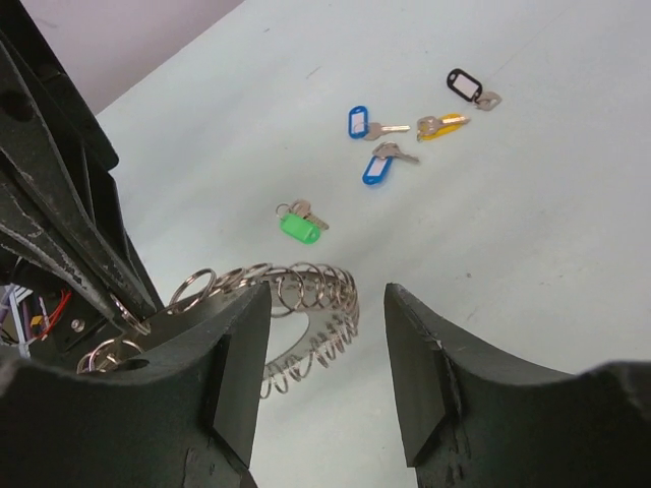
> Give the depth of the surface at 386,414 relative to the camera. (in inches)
12.4 inches
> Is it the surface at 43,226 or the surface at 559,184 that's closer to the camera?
the surface at 43,226
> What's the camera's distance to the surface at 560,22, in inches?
17.2 inches
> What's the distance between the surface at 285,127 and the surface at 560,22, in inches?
13.0 inches
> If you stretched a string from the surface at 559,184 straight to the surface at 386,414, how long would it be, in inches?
10.0 inches
